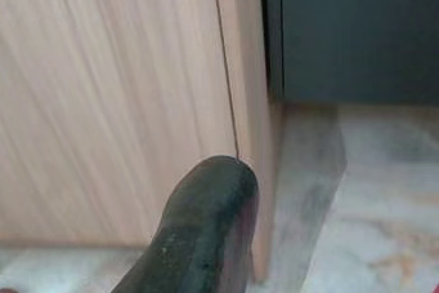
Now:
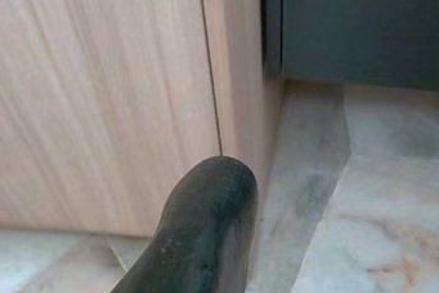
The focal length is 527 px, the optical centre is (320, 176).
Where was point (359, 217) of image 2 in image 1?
[358, 219]
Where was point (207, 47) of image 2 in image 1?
[229, 85]
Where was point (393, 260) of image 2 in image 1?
[390, 255]
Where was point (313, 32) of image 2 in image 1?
[310, 62]
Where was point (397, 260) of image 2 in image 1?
[393, 255]
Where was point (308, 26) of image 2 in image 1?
[305, 57]
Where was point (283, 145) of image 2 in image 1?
[286, 159]
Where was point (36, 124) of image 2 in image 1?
[85, 154]
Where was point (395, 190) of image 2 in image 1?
[389, 193]
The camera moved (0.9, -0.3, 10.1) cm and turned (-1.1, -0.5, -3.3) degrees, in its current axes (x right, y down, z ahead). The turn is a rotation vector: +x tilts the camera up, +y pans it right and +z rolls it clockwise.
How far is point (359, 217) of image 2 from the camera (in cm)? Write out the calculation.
Match in image 1: (358, 219)
Lens distortion: small
Without the rotation = (358, 219) rotated by (1.1, 0.5, 3.3) degrees = (360, 211)
Parallax in y = 211 - 217 = -6 px, too small to triangulate
Depth by eye ≈ 80.0 cm
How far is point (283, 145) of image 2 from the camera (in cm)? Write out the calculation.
Match in image 1: (286, 159)
Lens distortion: small
Without the rotation = (286, 159) rotated by (1.1, 0.5, 3.3) degrees = (292, 147)
Parallax in x = 292 - 283 = 9 px, too small to triangulate
Depth by eye ≈ 88.7 cm
